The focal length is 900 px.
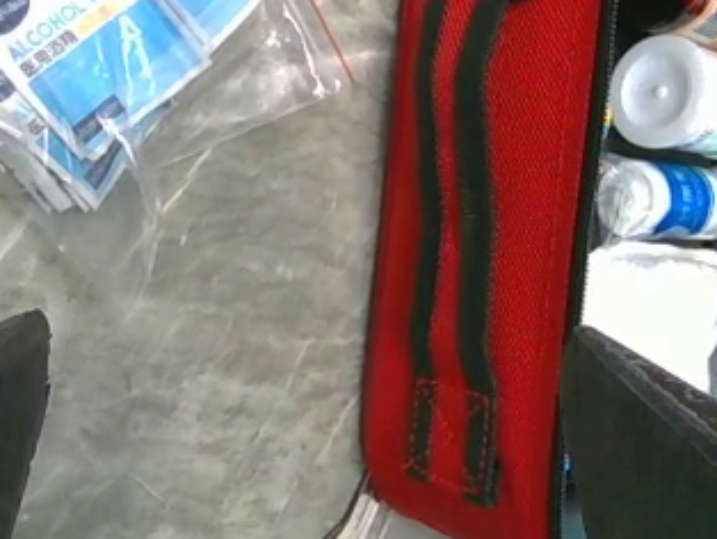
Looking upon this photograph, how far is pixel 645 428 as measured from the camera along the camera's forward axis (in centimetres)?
10.9

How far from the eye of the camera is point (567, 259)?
25.3 cm

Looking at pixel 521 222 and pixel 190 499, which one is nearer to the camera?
pixel 521 222

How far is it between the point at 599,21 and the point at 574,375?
0.450 ft

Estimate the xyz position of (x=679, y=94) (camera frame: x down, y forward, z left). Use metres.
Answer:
(-0.070, 0.356, -0.128)

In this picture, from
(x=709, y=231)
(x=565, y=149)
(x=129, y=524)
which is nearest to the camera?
(x=565, y=149)

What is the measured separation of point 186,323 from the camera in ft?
0.903

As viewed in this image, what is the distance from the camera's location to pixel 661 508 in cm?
10.5

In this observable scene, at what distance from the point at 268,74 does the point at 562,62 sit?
3.44 inches

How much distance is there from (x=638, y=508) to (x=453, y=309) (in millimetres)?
164

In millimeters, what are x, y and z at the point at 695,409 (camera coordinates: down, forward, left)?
(16, 105, -39)

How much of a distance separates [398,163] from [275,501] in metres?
0.122

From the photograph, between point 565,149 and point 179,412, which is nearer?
point 565,149

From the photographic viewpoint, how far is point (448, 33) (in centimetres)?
26.5

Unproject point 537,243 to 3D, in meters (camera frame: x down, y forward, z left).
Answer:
(-0.008, 0.258, -0.051)

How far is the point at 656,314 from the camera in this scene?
392 millimetres

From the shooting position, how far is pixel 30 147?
0.225m

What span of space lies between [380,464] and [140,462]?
84 millimetres

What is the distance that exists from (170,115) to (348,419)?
5.17 inches

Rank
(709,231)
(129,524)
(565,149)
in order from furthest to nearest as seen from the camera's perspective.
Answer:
(709,231) → (129,524) → (565,149)

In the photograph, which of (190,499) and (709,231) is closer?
(190,499)

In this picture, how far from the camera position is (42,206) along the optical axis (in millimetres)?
241

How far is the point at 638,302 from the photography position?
1.268 feet
